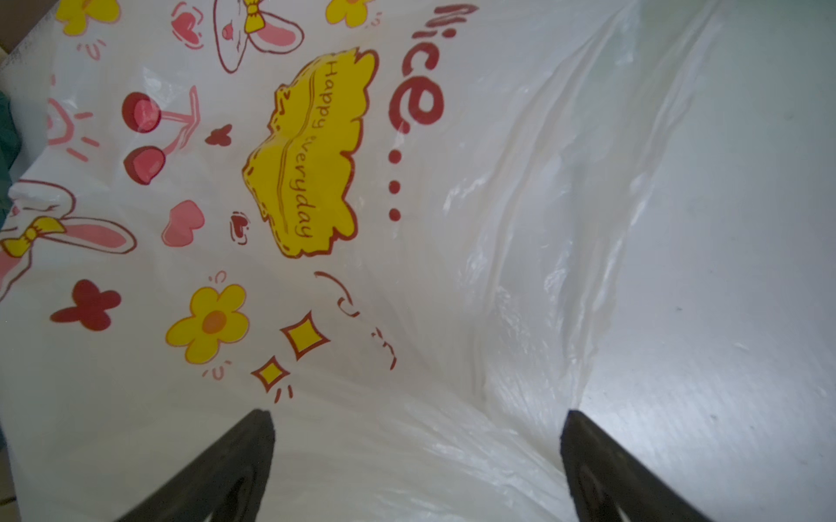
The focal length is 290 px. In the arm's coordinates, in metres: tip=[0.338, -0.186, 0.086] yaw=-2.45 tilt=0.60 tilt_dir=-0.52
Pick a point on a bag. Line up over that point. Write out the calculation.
Bag: at (329, 198)
Spot straight below the gripper: (446, 366)
Gap right in the picture ~ -0.070 m
Gap up in the picture ~ 0.093 m
Picture right, in the arm's axes = (cos(yaw), sin(yaw)) = (cos(-2.45), sin(-2.45)) = (-0.770, -0.638)
Picture up, in the arm's axes = (-sin(yaw), cos(yaw)) = (0.638, -0.770)
Move = gap right * picture right + gap up * picture up = -0.070 * (-0.770, -0.638) + 0.093 * (0.638, -0.770) = (0.113, -0.027) m
New position = tip + move = (0.338, -0.186) + (0.113, -0.027) = (0.451, -0.213) m
Length of the move = sqrt(0.113**2 + (-0.027)**2) = 0.116 m
Lined up before the move (within 0.02 m)? 0.116 >= 0.02, so no
